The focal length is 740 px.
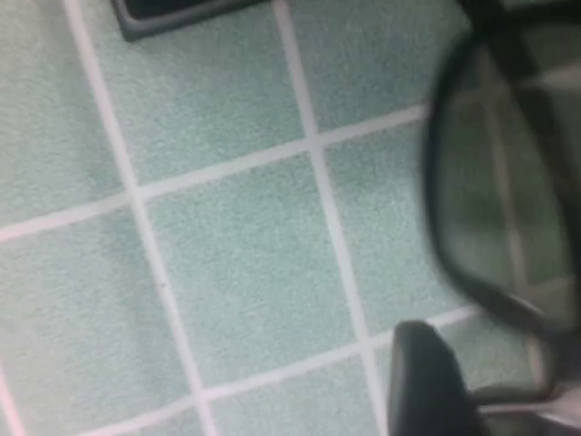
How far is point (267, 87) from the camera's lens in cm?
15.4

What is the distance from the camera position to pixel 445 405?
0.289 feet

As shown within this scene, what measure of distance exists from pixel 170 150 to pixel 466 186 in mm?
66

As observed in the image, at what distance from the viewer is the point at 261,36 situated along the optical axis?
152 millimetres

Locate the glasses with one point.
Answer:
(528, 179)

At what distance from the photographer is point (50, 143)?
0.482ft

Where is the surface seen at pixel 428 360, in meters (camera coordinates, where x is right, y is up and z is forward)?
(0.019, -0.019, 0.100)

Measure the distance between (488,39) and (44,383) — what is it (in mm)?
120

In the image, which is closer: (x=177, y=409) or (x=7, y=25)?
(x=7, y=25)

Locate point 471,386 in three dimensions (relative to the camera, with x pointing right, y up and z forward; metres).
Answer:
(0.043, -0.040, 0.177)

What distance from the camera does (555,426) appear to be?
0.604 feet

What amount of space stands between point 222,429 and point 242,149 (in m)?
0.064

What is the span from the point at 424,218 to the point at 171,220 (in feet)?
0.185

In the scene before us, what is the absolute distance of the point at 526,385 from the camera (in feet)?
0.591

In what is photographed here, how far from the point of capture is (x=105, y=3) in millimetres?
145

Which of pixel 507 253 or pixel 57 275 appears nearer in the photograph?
pixel 57 275

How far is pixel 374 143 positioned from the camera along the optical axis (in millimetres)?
161
